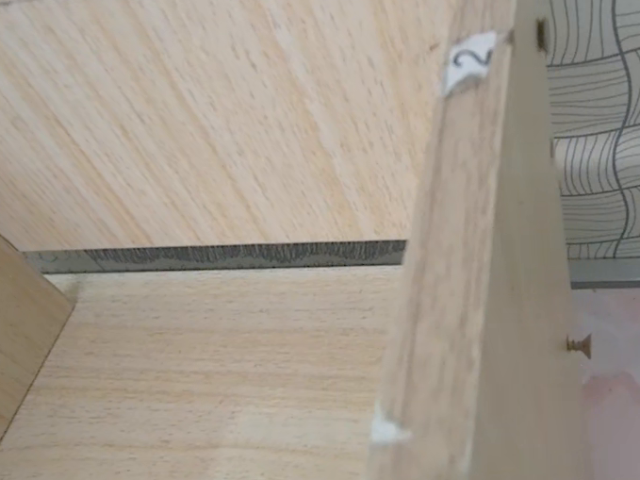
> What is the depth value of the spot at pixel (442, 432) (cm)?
Somewhere near 6.8 centimetres.
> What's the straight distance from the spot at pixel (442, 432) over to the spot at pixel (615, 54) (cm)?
My estimate is 35.6 centimetres.
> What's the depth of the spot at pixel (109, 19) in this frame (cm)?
It's about 16.6 centimetres away.
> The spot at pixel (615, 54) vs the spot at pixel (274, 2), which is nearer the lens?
The spot at pixel (274, 2) is closest.
